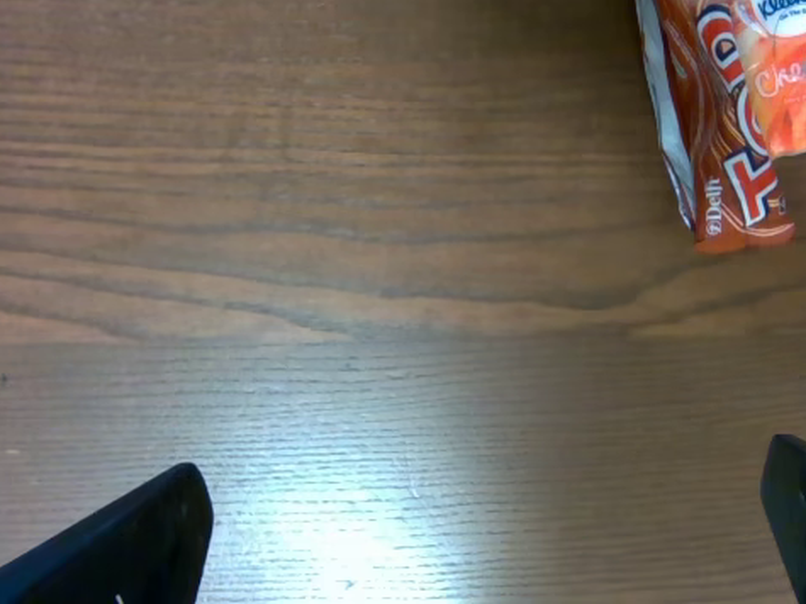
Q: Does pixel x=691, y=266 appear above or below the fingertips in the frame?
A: Above
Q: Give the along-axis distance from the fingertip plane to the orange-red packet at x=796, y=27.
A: About 190 millimetres
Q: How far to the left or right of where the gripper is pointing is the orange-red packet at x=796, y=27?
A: Right 140 millimetres
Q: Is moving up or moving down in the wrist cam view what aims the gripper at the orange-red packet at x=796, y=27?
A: Up
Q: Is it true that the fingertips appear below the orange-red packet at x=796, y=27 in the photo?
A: Yes
